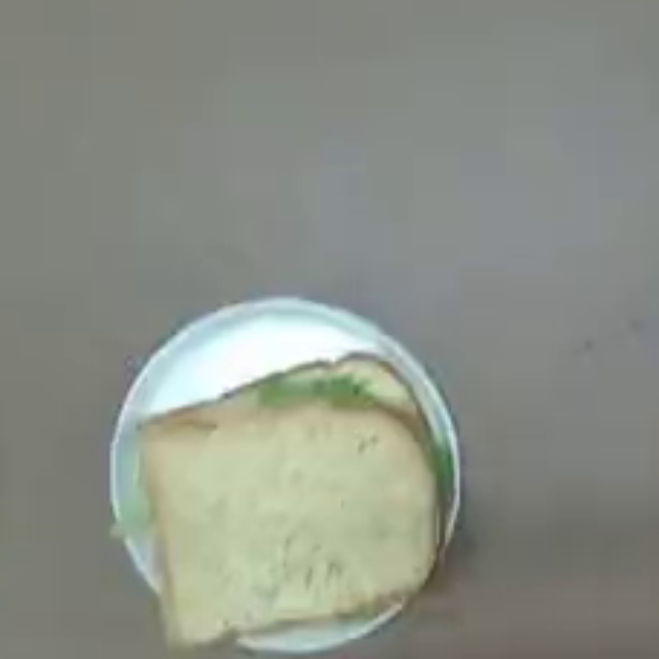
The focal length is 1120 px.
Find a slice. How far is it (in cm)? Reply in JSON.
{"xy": [296, 515], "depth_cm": 57.2}
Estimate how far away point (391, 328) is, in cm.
59.5
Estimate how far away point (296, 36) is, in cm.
57.7
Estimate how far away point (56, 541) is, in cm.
61.7
